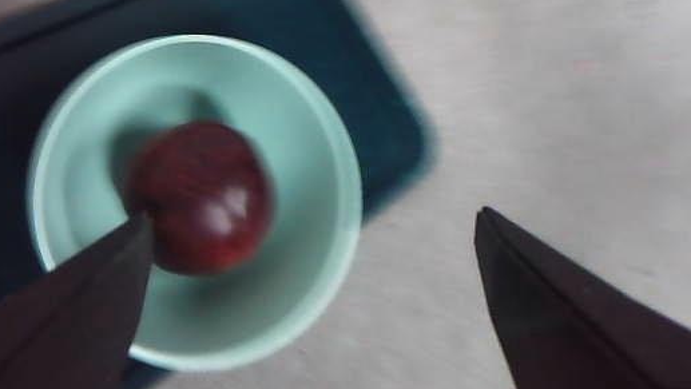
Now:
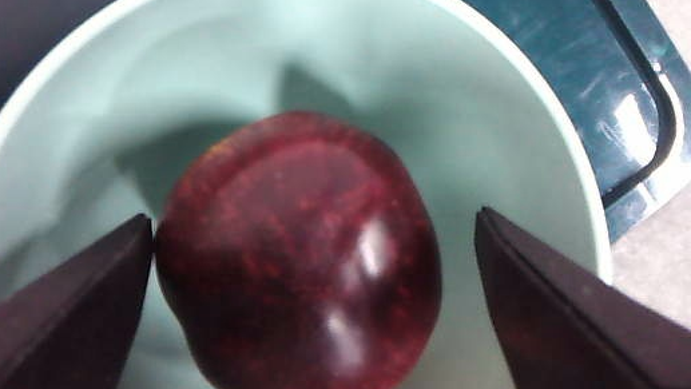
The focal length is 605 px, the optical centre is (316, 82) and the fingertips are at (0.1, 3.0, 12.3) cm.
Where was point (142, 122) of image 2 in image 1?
[112, 127]
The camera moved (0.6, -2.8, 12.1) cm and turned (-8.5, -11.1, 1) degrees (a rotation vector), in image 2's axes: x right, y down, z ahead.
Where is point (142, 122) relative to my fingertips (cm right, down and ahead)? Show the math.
Match in image 1: (112, 127)
Lens distortion: small
With the camera's turn undone = (112, 127) rotated by (8.5, 11.1, -1) degrees = (236, 39)
Parallax in x = 236 - 142 = 94 px
Pixels from centre = 236 - 316 = -80 px
Depth = (focal length * move right - pixels from centre * move ahead) / parallax = (605 * 0.6 - (-80) * 12.1) / 94 = (363 - (-968)) / 94 = 1331 / 94 = 14.2 cm
Right of the camera = (x - centre x) * depth / focal length = (142 - 316) * 14.2 / 605 = -4.1 cm
Down from the camera = (y - centre y) * depth / focal length = (122 - 82) * 14.2 / 605 = 0.9 cm
From the fingertips = (right, down, depth) - fingertips = (-4.1, 0.9, 14.2) - (0.1, 3.0, 12.3) = (-4.2, -2.1, 1.9) cm
Between the fingers? no
